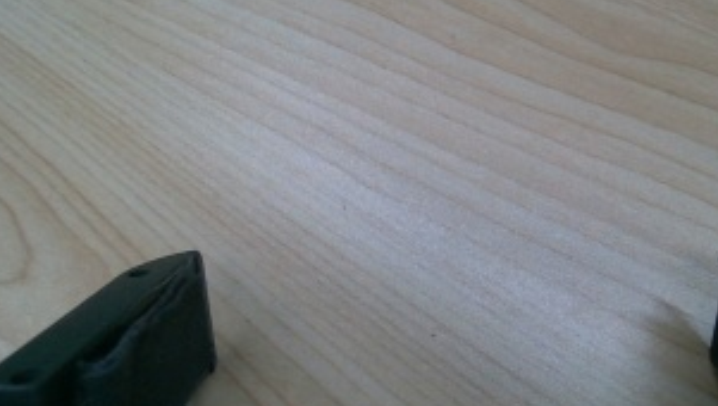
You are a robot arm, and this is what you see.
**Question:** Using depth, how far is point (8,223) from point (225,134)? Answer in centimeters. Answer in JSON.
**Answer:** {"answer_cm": 4.9}

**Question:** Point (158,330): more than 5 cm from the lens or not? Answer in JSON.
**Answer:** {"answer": true}

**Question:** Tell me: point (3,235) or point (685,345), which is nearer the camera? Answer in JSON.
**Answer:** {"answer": "point (685,345)"}

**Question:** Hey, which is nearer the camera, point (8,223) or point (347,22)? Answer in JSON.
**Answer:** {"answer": "point (8,223)"}

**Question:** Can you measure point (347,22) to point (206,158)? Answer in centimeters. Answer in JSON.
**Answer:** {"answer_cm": 5.2}

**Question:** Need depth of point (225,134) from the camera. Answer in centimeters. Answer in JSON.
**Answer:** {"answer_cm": 12.5}

